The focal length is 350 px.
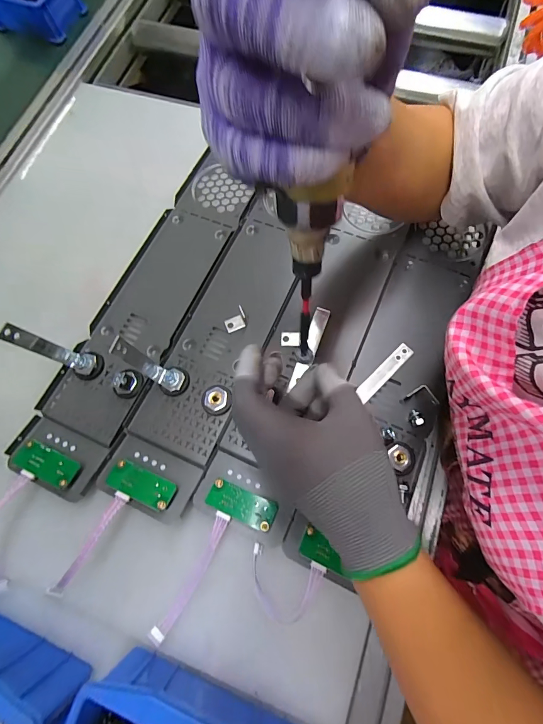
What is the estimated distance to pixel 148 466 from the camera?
35.8 cm

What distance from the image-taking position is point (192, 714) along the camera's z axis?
264 mm

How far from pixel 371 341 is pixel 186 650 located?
33.2 cm

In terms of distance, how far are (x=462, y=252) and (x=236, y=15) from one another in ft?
1.238

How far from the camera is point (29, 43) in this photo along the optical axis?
1.757ft

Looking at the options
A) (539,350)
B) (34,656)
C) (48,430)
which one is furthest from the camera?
(48,430)

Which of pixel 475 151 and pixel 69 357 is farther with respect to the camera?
pixel 69 357

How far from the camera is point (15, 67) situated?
56.8 centimetres

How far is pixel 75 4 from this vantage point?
0.518 m

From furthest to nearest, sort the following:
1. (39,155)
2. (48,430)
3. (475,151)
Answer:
1. (39,155)
2. (48,430)
3. (475,151)

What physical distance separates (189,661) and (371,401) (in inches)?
11.01

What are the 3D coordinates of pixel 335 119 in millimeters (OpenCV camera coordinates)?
(23, -89, 122)

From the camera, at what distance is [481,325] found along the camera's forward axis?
207 millimetres

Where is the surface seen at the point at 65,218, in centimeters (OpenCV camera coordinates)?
(-26.5, -18.9, 45.9)

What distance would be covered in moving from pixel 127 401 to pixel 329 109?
33.4 cm

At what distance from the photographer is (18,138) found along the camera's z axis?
1.652ft

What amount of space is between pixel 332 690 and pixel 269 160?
0.406 m

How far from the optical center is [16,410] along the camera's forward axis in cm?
39.8

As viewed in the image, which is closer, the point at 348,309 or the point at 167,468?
the point at 167,468

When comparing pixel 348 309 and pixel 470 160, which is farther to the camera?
pixel 348 309

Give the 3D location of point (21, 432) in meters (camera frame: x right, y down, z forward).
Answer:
(-0.245, 0.068, 0.368)

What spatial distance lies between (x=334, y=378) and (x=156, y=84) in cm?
68.3

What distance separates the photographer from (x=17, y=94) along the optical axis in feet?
1.951
